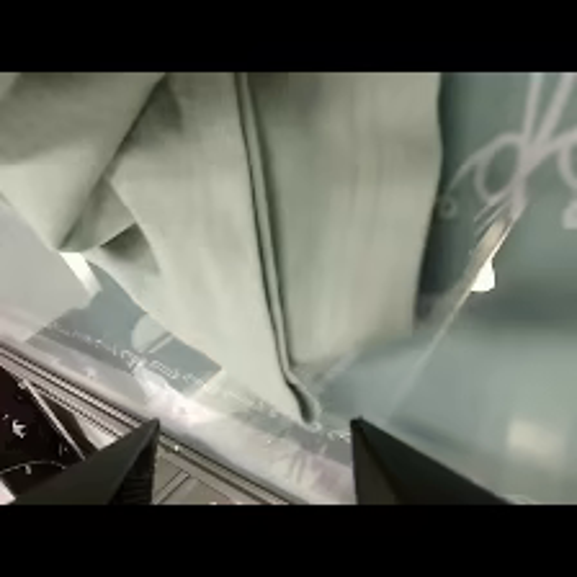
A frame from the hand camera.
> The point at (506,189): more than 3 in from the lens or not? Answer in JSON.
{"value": true}
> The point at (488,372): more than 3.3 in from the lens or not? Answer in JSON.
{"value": true}
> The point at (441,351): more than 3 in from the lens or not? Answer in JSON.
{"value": true}
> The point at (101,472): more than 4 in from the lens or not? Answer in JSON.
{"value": true}
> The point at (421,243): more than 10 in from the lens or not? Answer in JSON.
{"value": false}
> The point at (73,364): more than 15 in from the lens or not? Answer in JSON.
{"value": true}
